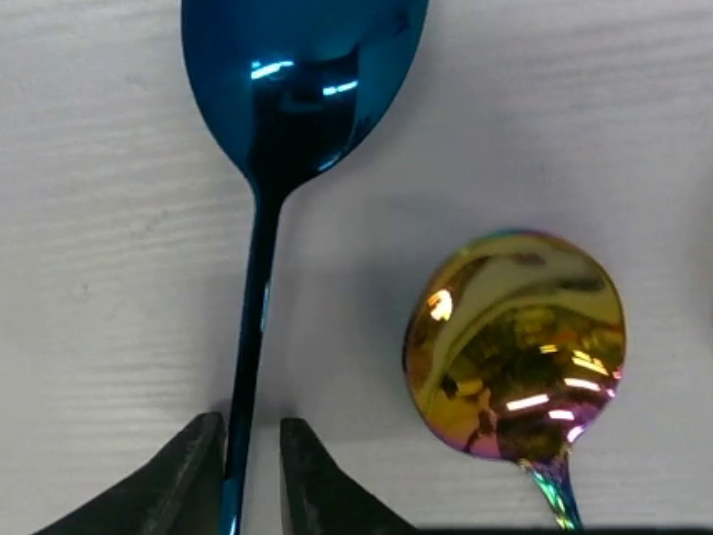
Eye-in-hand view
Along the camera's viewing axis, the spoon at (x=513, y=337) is 4.1 inches out.
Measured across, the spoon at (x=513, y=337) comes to 1.4 inches.
